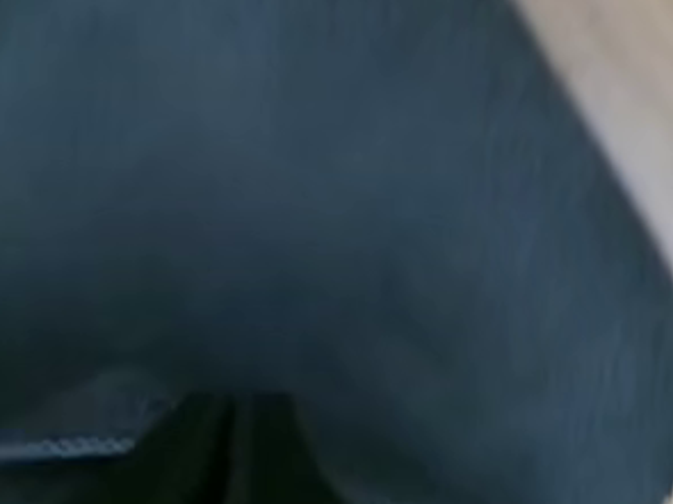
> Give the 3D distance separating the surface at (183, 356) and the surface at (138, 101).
Roughly 5.1 centimetres in a straight line.
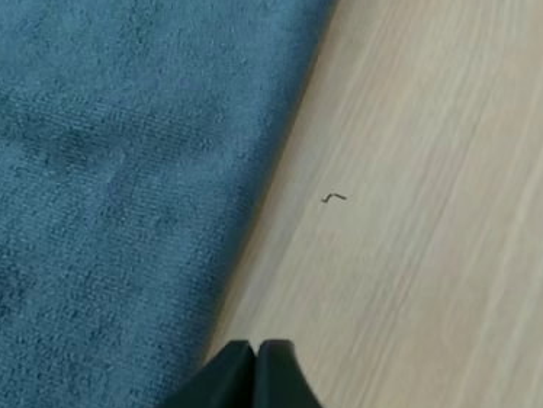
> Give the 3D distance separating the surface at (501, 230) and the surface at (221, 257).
Roughly 10.7 centimetres in a straight line.
